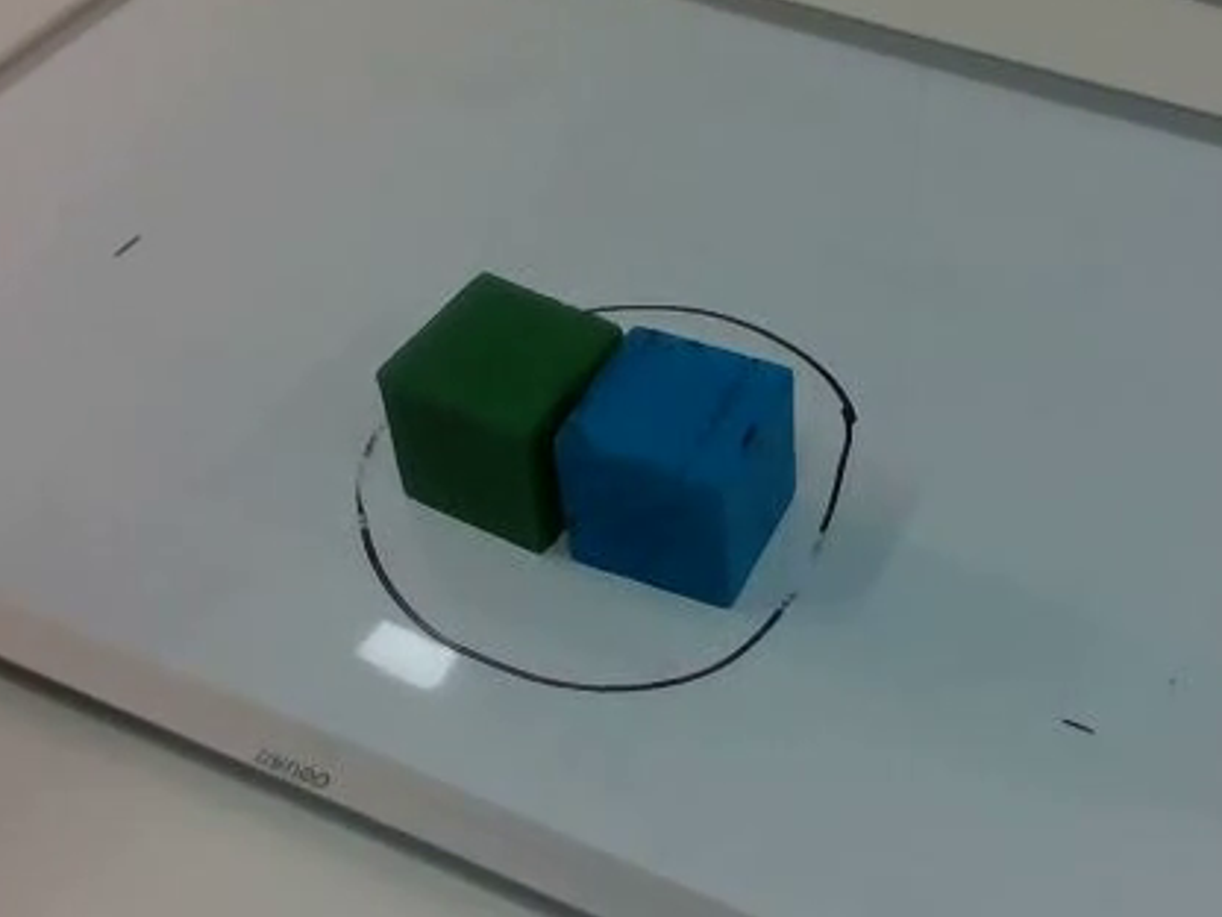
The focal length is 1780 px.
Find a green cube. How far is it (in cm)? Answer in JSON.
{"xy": [494, 404], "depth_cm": 47.7}
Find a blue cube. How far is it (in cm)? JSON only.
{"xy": [685, 465], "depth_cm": 46.2}
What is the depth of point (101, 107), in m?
0.652
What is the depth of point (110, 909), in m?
0.439
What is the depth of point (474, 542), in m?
0.512
